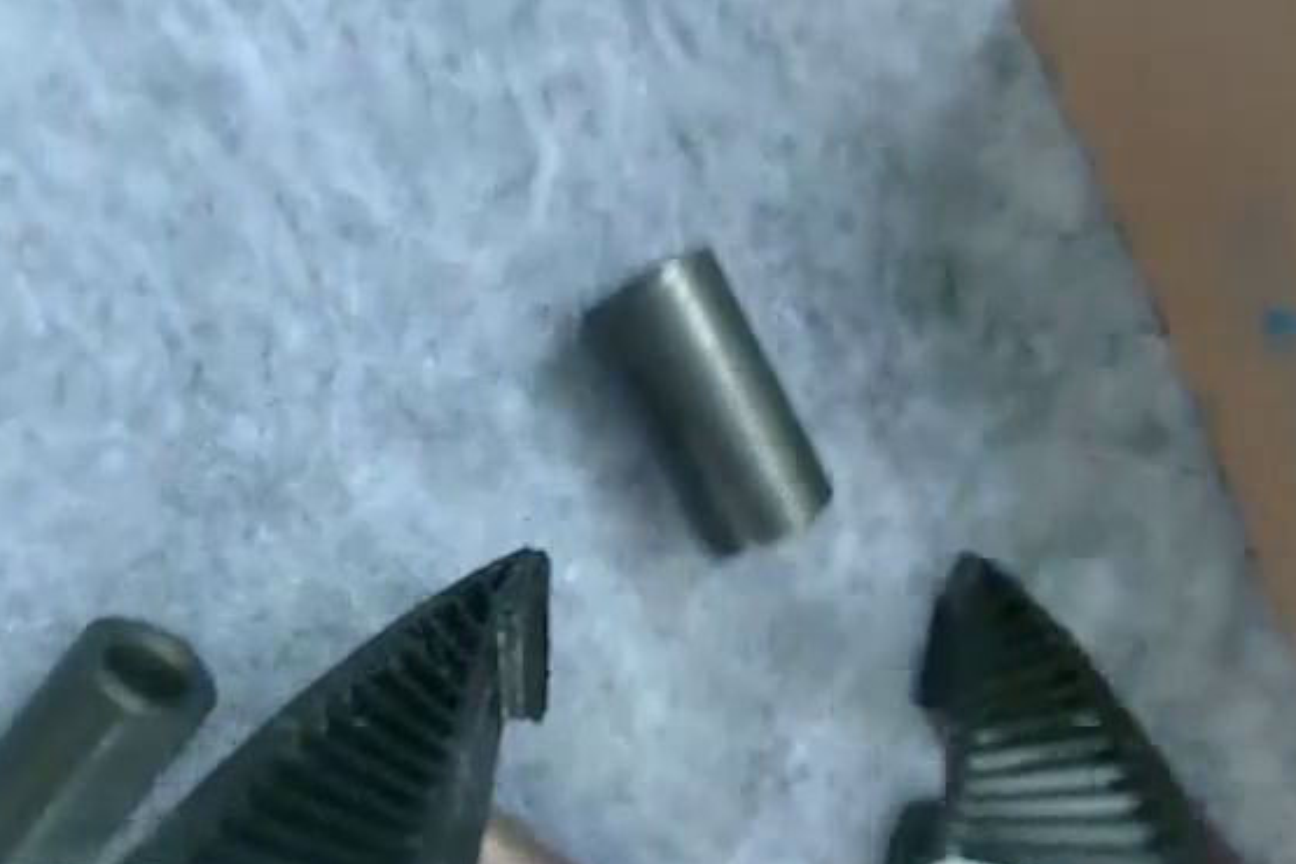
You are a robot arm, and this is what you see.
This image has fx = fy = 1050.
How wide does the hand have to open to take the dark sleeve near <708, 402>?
It measures about 1.7 centimetres.
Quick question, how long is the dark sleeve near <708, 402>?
Best guess, 3.5 centimetres.
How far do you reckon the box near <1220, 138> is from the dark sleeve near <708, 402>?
6.0 centimetres or so.
